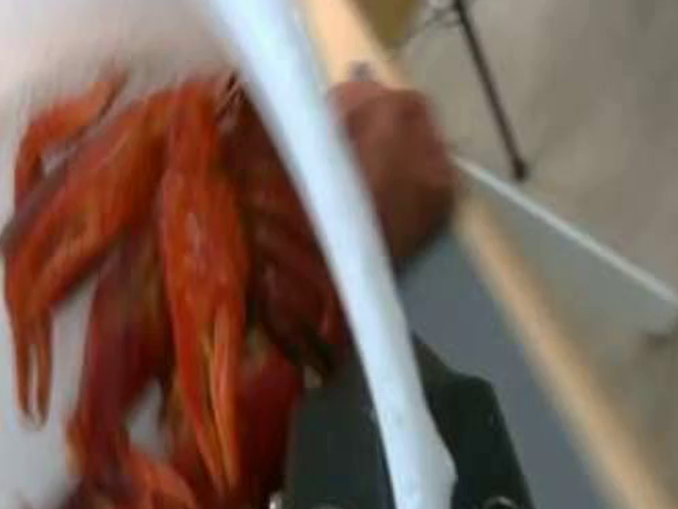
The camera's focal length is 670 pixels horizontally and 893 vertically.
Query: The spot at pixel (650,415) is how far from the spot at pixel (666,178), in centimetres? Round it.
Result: I'd say 31 centimetres.
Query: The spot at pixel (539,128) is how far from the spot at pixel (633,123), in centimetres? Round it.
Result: I'd say 21 centimetres.
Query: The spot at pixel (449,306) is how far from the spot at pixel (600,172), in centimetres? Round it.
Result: I'd say 96 centimetres.
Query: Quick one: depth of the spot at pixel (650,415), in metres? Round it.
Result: 1.02 metres or so.
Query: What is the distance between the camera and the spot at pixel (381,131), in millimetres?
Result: Around 453 millimetres.
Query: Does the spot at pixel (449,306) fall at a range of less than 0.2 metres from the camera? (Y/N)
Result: N.
